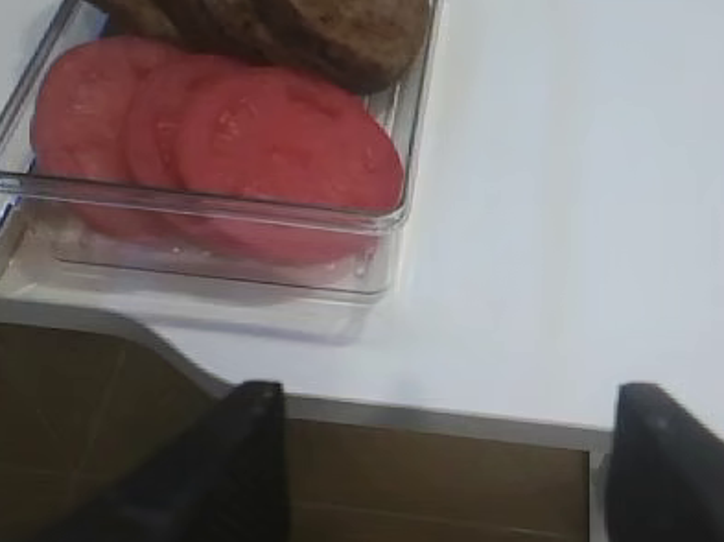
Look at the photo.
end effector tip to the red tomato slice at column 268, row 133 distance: 21.3 cm
